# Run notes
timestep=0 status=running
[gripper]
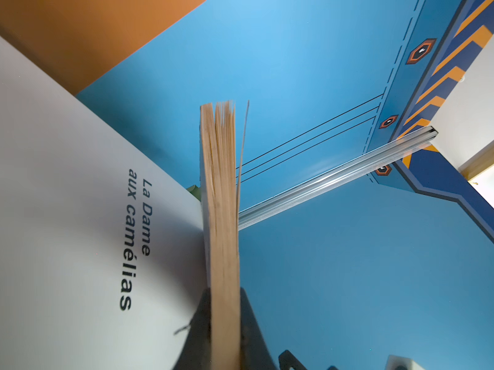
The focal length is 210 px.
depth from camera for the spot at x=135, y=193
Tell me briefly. It's roughly 15.7 centimeters from the lens.
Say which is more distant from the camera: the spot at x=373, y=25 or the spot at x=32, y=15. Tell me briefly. The spot at x=373, y=25, it's more distant.
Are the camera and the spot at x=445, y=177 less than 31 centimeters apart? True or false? False.
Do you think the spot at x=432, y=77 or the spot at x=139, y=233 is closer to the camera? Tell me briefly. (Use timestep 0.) The spot at x=139, y=233 is the nearer one.
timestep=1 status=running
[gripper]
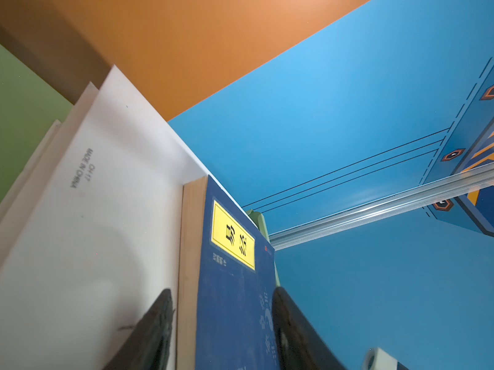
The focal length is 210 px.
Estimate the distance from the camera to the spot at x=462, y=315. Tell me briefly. The spot at x=462, y=315 sits about 55.8 centimeters away.
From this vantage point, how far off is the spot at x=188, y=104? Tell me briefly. I'd say 28.3 centimeters.
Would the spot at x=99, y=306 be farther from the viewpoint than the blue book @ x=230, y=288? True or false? False.
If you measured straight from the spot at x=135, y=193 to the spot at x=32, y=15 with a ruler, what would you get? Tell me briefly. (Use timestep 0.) About 19.3 centimeters.
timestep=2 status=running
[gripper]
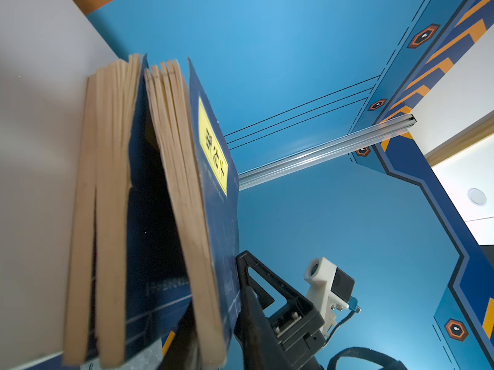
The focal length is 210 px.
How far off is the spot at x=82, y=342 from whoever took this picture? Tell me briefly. It's about 6.4 centimeters away.
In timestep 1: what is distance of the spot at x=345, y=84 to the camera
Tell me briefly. Its depth is about 31.8 centimeters.
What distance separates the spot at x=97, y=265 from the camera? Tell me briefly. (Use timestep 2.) The depth is 7.2 centimeters.
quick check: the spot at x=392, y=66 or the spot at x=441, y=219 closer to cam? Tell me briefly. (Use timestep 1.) The spot at x=392, y=66 is nearer the lens.
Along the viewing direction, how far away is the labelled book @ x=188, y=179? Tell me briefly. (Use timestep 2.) Estimated at 8.1 centimeters.
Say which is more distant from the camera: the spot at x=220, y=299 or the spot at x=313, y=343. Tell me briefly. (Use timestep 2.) The spot at x=313, y=343, it's more distant.
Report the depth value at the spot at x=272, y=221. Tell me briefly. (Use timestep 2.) The depth is 72.3 centimeters.
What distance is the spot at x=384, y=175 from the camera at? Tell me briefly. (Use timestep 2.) Estimated at 71.0 centimeters.
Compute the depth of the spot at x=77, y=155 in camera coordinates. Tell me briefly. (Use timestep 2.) Estimated at 8.9 centimeters.
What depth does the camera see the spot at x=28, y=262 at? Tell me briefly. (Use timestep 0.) That's 7.6 centimeters.
